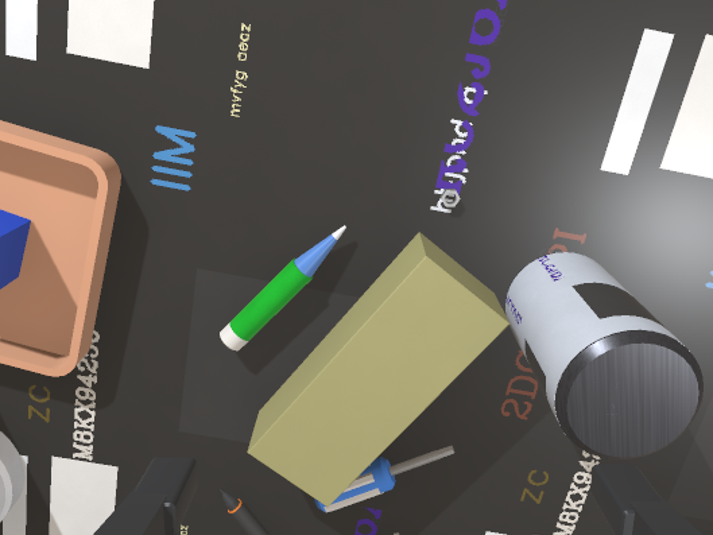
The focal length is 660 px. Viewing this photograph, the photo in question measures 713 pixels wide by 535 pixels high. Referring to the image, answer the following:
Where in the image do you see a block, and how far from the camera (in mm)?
(376, 371), 373 mm

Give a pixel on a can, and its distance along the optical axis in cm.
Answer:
(601, 359), 28.7 cm

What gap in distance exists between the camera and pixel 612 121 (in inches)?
14.70

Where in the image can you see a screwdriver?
(380,479)

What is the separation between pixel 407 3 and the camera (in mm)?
355

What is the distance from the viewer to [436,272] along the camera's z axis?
353mm

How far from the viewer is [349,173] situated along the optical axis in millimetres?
385

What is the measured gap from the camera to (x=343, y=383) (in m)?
0.38

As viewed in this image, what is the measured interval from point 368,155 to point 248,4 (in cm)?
10.3

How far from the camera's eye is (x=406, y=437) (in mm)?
442

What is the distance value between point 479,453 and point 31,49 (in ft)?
1.21

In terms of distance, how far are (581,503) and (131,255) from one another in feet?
1.13

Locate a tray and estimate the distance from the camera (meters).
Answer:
[51,244], 0.398 meters

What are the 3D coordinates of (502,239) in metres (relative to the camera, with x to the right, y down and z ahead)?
(0.088, -0.017, 0.397)

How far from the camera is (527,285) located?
378 mm

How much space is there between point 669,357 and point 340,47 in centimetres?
22.8

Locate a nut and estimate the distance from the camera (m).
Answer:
[452,202], 0.387 m

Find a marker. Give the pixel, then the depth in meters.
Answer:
(276,294), 0.392 meters

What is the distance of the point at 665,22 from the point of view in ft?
1.17

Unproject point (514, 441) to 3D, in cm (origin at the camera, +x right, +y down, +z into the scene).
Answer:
(10.6, 11.7, 44.2)
